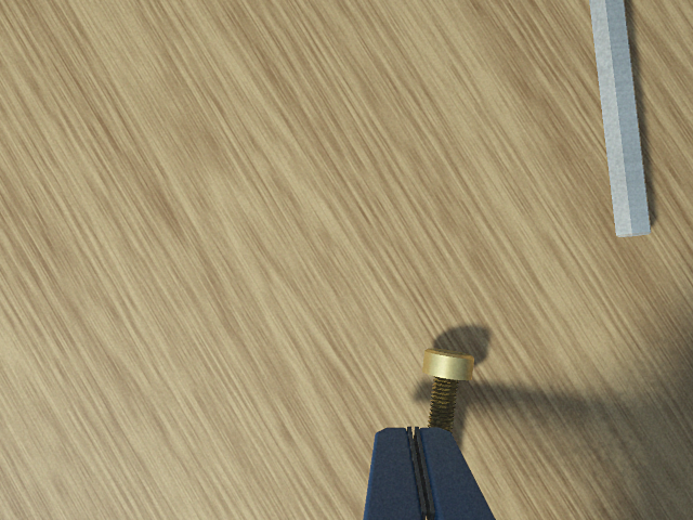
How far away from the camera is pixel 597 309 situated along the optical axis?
0.485ft

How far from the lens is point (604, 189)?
0.489ft

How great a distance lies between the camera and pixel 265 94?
149 mm

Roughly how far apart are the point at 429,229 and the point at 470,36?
49mm

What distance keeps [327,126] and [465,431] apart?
0.08 metres

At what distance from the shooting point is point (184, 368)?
14.6cm

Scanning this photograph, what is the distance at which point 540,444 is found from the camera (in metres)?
0.15

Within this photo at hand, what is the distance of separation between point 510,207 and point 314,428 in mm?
72

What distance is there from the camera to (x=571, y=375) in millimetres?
147

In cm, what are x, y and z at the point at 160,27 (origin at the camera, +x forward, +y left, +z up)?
(15.0, 4.7, 5.9)

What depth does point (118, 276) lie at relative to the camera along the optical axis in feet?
0.48

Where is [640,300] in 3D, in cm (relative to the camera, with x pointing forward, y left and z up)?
(14.8, -7.0, -1.0)

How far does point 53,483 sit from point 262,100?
0.11m

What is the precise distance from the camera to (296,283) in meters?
0.15
